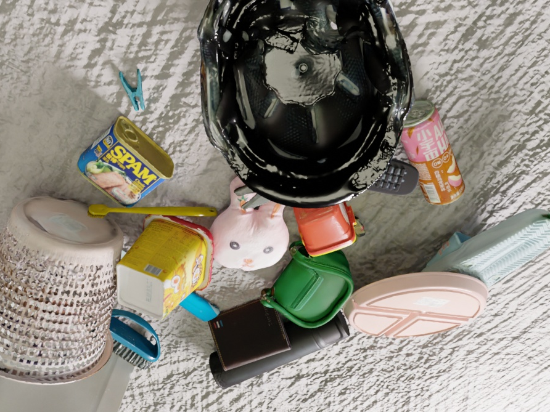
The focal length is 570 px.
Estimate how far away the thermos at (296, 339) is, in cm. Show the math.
Edges: (211, 374), (344, 318)
Physical span parallel to the image plane ≈ 25.1 cm
Apparent span = sqrt((344 - 211)^2 + (374 - 318)^2) = 144 px
Depth = focal length * physical span / apparent span = 570 * 25.1 / 144 = 99.4 cm
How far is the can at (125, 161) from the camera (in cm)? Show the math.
Edges: (99, 137), (152, 190)
Physical span parallel to the image plane ≈ 10.1 cm
Apparent span = sqrt((152 - 99)^2 + (190 - 137)^2) = 75 px
Depth = focal length * physical span / apparent span = 570 * 10.1 / 75 = 76.8 cm
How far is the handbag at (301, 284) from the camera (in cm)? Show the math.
Edges: (341, 250), (296, 324)
Physical span parallel to the image plane ≈ 13.8 cm
Apparent span = sqrt((341 - 296)^2 + (324 - 250)^2) = 87 px
Depth = focal length * physical span / apparent span = 570 * 13.8 / 87 = 90.4 cm
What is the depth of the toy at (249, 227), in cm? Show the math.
Edges: (236, 176), (236, 269)
Physical span parallel to the image plane ≈ 13.7 cm
Apparent span = 269 - 176 = 93 px
Depth = focal length * physical span / apparent span = 570 * 13.7 / 93 = 84.0 cm
